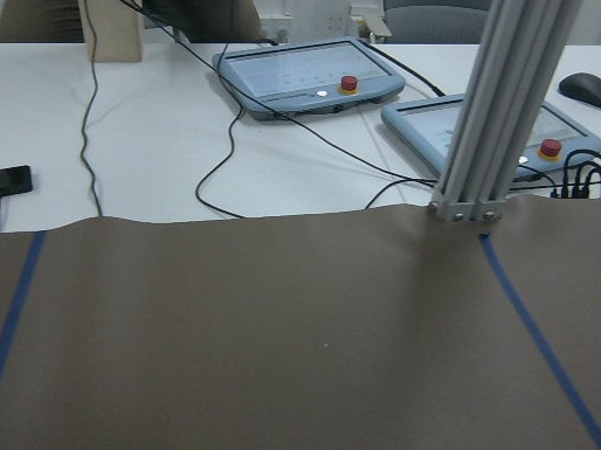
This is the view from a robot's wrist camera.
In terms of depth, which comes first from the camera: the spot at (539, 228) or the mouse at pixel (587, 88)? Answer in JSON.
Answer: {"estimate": "spot at (539, 228)"}
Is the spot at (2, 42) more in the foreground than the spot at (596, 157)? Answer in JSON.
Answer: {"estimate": false}
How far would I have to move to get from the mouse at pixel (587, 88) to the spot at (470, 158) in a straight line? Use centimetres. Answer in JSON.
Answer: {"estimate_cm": 65}
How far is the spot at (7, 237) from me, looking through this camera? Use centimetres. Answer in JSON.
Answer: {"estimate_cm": 48}
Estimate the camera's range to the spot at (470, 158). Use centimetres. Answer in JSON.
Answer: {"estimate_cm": 48}
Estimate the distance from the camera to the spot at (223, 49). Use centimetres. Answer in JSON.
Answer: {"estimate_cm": 104}
